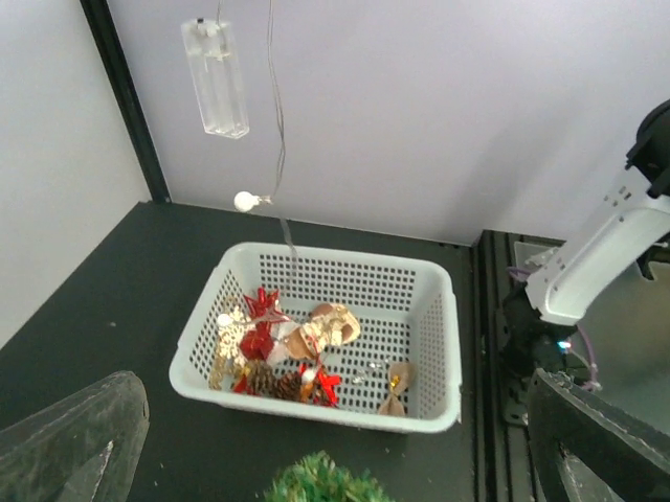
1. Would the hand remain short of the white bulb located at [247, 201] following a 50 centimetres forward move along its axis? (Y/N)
N.
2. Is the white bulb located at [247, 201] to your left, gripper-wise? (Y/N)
Y.
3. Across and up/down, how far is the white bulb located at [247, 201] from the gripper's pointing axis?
Left 7.2 centimetres, then down 2.9 centimetres.
